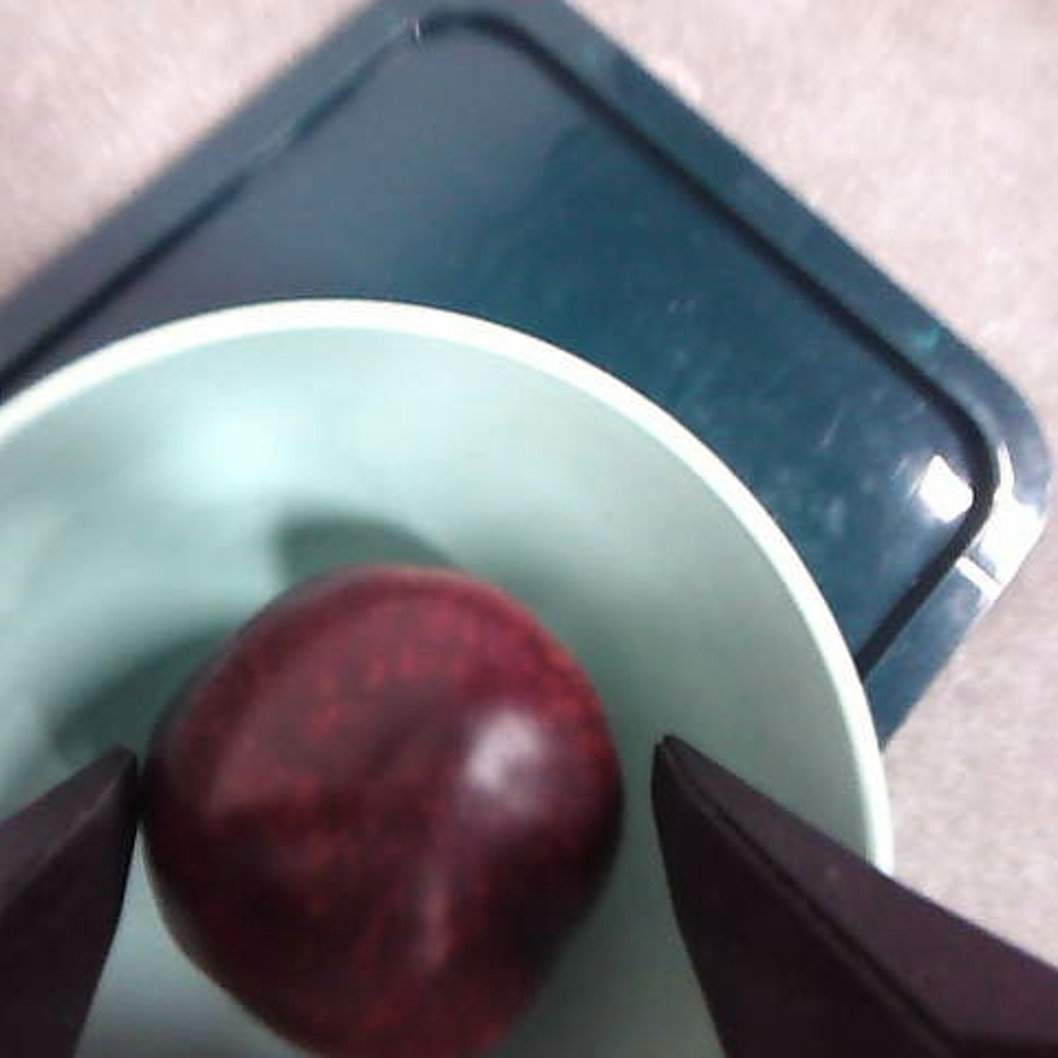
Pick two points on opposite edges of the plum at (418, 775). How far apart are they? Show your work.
Real size: about 5.0 cm
Opposite edges: (232, 995), (543, 629)
Size in the image = sqrt((543 - 232)^2 + (995 - 629)^2) = 480 px
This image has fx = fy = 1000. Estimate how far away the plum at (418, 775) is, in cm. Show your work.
Depth = focal length * real size / size in the image = 1000 * 5.0 / 480 = 10.4 cm
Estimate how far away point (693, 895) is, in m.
0.108
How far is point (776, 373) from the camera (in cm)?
19.2
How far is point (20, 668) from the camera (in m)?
0.138
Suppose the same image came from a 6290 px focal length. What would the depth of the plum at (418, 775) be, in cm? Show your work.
Depth = focal length * real size / size in the image = 6290 * 5.0 / 480 = 65.5 cm
